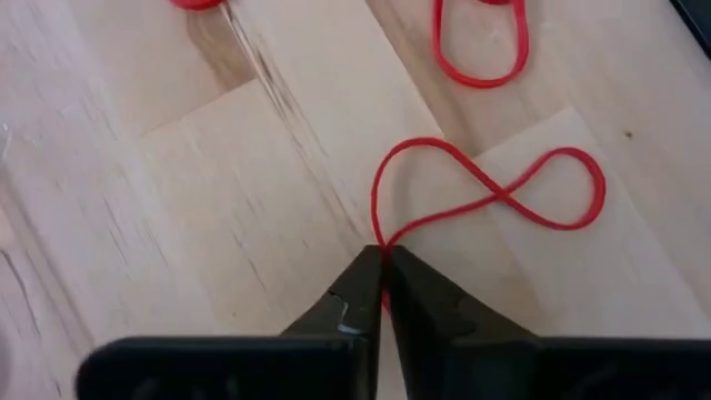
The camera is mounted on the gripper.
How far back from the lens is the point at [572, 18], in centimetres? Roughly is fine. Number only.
11
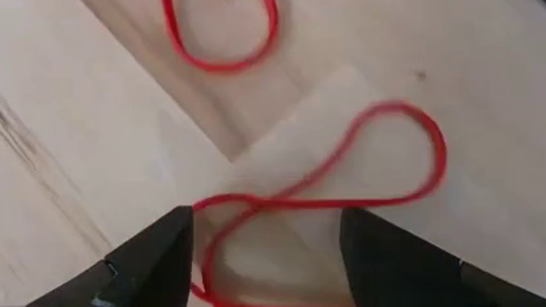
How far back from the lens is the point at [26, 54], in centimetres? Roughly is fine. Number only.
12
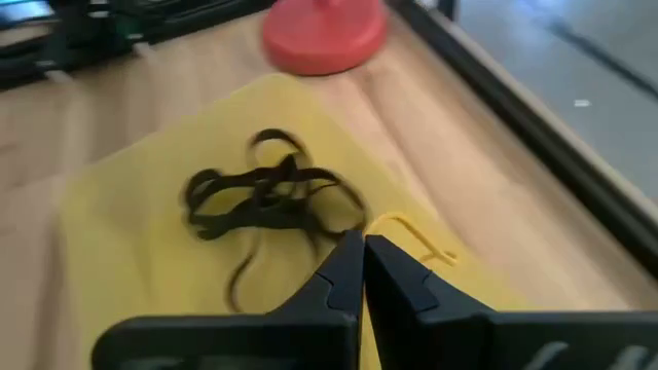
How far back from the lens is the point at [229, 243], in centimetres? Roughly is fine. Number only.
26
